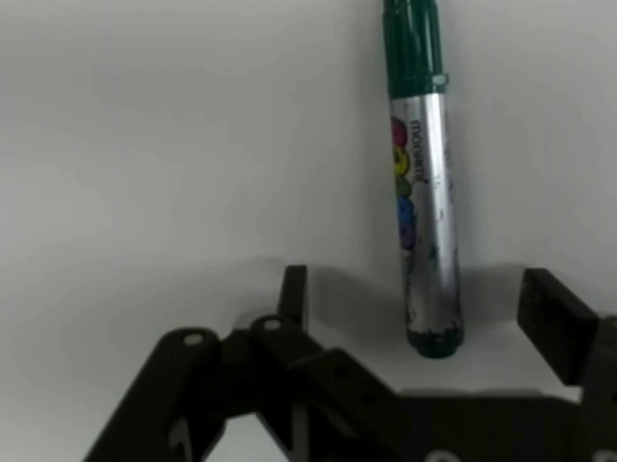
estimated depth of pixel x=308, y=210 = 166 millimeters.
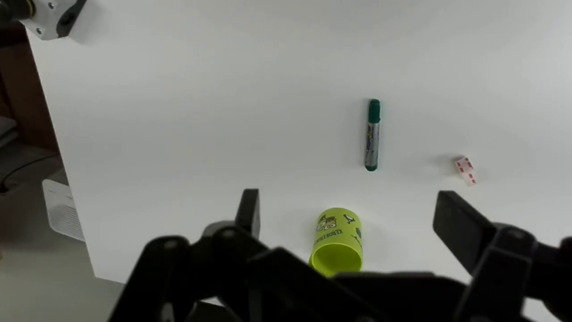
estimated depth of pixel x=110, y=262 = 809 millimeters.
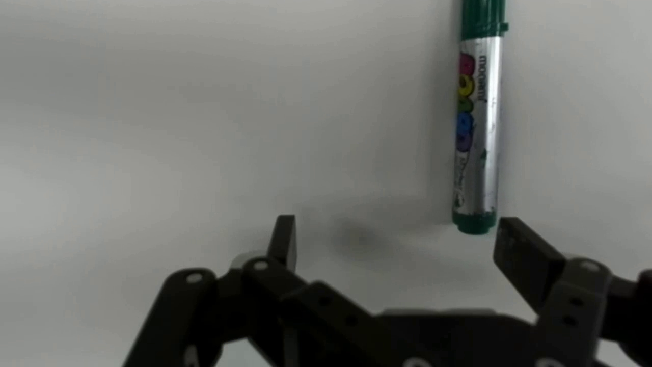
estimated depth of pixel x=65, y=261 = 211 millimeters.
